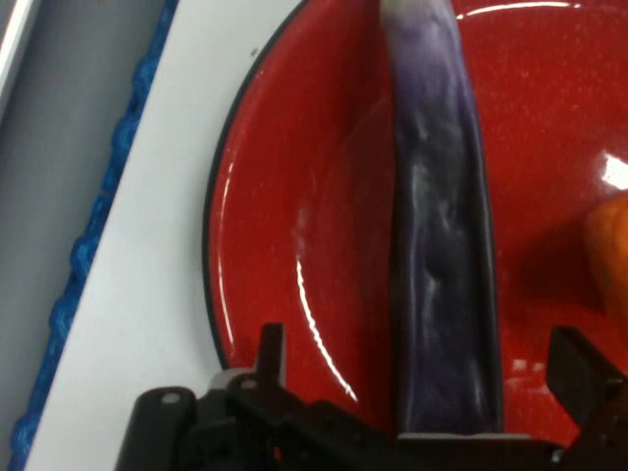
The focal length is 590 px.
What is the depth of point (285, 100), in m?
0.227
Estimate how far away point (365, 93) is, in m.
0.239
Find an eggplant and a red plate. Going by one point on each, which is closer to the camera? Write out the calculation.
Eggplant: pixel (444, 306), depth ≈ 20.7 cm
Red plate: pixel (297, 226), depth ≈ 23.8 cm
Depths: 20.7 < 23.8
Answer: eggplant
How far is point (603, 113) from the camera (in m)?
0.234
